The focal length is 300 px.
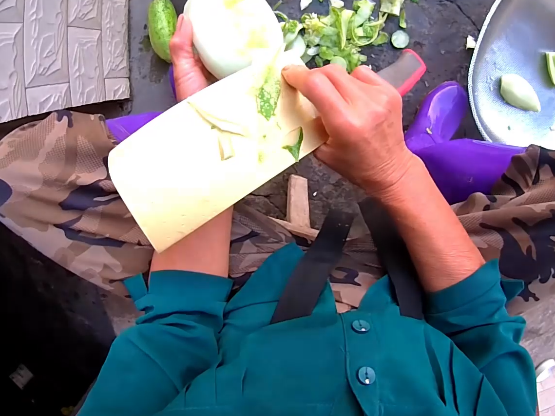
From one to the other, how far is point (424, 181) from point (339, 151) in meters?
0.085

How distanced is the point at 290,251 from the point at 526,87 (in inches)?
21.91

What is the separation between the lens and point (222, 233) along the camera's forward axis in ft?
0.925

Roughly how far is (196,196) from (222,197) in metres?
0.018

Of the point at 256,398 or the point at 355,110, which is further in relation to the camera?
the point at 355,110

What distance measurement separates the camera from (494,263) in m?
0.226

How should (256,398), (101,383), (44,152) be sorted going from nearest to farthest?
(256,398) < (101,383) < (44,152)

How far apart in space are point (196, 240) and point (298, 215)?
0.242 meters

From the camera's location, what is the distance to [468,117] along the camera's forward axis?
1.585ft

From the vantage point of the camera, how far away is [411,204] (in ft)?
0.766

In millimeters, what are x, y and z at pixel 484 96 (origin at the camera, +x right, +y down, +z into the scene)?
(404, -203, 447)

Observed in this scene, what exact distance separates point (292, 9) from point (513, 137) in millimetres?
516

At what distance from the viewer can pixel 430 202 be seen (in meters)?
0.234

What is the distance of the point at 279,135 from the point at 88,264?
0.229 meters

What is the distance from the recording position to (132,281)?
0.277 m

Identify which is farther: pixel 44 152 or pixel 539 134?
pixel 539 134

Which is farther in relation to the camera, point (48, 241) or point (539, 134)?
point (539, 134)

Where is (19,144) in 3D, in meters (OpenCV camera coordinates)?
(-0.244, -0.054, 0.202)

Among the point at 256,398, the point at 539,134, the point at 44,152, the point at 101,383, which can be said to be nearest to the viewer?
the point at 256,398

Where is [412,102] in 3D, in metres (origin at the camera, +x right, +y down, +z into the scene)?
(0.255, -0.192, 0.496)

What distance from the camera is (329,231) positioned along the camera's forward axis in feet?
1.051

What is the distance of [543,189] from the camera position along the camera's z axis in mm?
222

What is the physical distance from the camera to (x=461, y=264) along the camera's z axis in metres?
0.229
